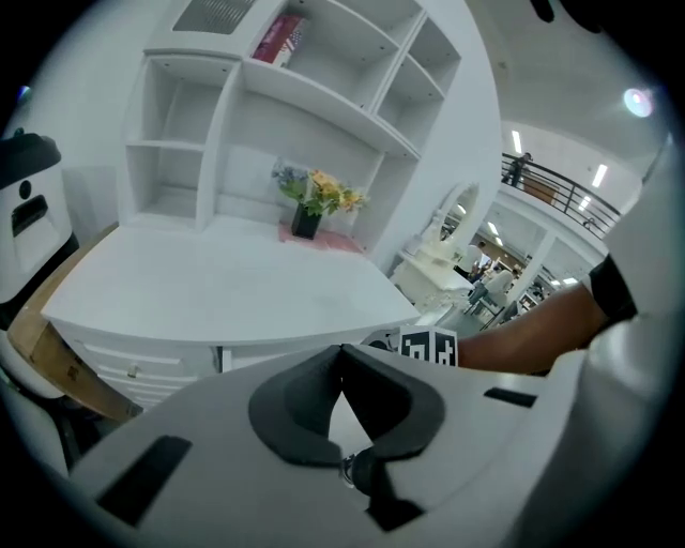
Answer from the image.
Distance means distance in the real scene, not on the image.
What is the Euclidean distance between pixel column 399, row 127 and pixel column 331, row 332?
Approximately 95.7 cm.
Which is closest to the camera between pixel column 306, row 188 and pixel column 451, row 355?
Pixel column 451, row 355.
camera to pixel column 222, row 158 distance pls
Approximately 43.8 cm.
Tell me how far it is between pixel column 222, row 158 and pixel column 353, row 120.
Approximately 49.9 cm.
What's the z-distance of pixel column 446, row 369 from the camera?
Approximately 6.4 cm.
